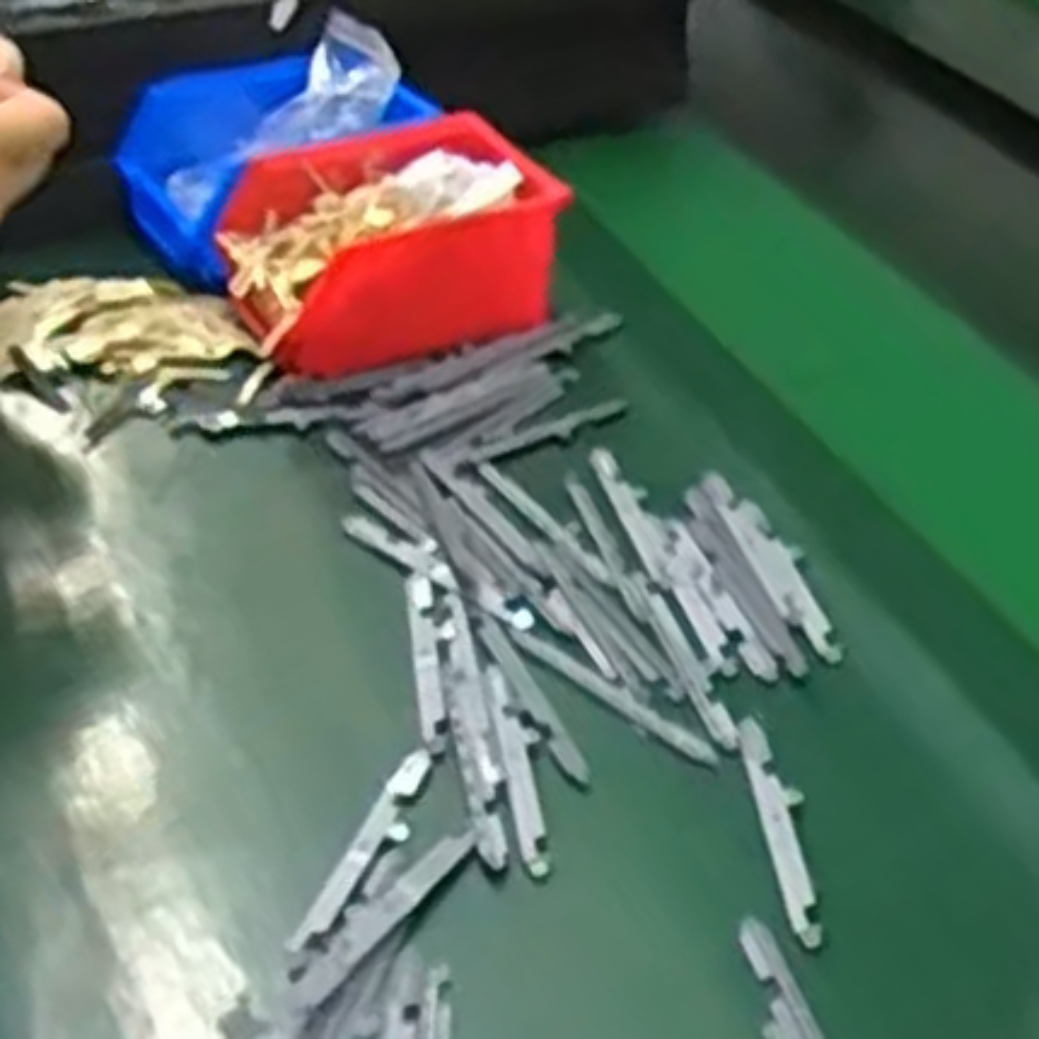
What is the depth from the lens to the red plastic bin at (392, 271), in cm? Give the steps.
Edge pixels: (221, 245), (544, 167)
Actual size parallel to the image plane ≈ 15.6 cm
Size in the image = √((544 − 221)² + (245 − 167)²) = 332 px
Focal length ≈ 1660 px
Depth = focal length × actual size ÷ size in the image = 1660 × 15.6 ÷ 332 = 78.0 cm
